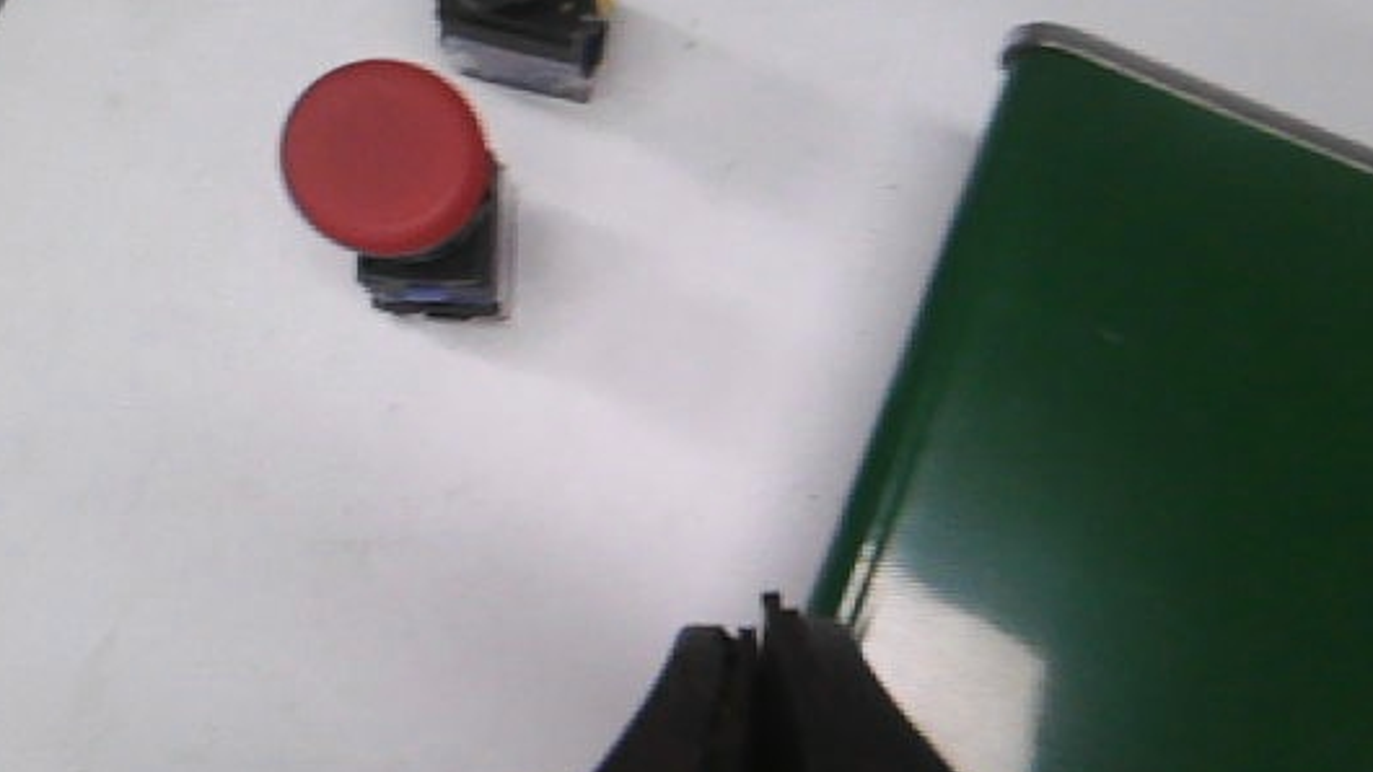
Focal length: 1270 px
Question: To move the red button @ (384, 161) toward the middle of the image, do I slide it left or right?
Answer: right

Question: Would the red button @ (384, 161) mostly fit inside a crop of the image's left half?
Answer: yes

